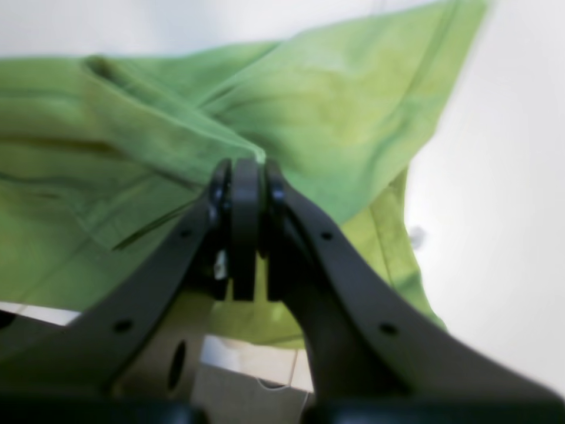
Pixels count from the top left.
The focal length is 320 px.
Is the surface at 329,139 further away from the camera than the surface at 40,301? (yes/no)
no
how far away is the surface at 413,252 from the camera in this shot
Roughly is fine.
approx. 200 millimetres
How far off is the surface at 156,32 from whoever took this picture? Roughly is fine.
approx. 191 millimetres
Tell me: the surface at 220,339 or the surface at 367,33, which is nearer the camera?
the surface at 367,33
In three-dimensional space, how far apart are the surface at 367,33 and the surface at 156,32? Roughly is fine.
approx. 124 millimetres
